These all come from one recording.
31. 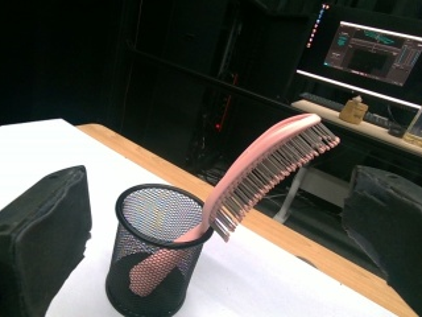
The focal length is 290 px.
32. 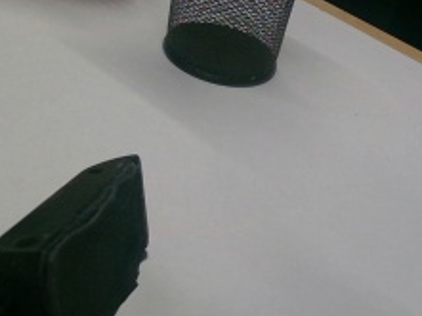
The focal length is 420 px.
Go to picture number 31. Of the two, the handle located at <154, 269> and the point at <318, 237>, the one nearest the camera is the handle located at <154, 269>.
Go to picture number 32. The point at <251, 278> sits 7 inches from the camera.
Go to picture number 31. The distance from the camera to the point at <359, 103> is 45 inches.
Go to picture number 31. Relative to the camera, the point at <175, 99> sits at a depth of 62 inches.
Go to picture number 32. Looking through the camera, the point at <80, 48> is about 11 inches away.
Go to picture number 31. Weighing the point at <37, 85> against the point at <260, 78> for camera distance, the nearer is the point at <37, 85>.
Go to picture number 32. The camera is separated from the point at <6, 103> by 9 inches.
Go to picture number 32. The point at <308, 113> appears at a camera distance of 11 inches.
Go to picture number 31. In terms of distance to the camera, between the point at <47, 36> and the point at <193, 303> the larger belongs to the point at <47, 36>.
